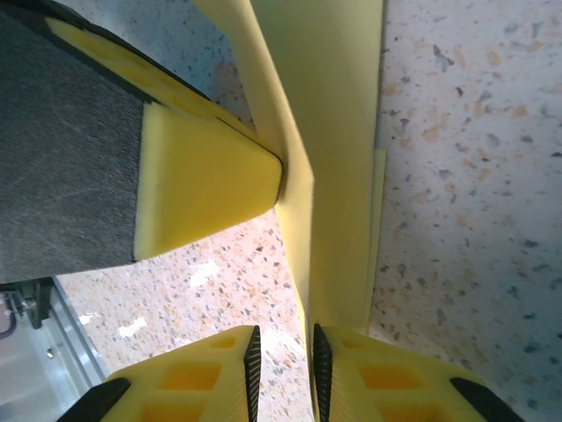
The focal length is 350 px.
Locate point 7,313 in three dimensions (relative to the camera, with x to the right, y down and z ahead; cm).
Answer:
(-31.2, 11.2, 38.6)

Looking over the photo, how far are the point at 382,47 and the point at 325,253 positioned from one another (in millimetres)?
58

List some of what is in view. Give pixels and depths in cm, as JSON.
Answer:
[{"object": "paper", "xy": [334, 132], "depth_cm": 9.7}]

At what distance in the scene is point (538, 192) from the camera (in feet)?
0.235

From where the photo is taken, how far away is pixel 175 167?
2.81 inches

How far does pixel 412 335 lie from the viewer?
0.094 meters

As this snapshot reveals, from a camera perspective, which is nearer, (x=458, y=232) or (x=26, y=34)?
(x=26, y=34)

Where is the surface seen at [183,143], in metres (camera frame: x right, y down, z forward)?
(-0.020, -0.015, 0.070)

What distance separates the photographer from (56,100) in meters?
0.064

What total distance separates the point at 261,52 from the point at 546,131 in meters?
0.080

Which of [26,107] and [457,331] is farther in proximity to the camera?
[457,331]

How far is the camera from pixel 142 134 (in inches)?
2.63

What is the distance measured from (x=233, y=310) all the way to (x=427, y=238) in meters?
0.086

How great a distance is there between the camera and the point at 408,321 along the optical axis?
0.309 ft

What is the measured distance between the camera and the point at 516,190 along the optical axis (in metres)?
0.074

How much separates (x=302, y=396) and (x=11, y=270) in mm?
98

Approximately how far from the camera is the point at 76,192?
2.79 inches

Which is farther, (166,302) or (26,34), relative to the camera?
(166,302)
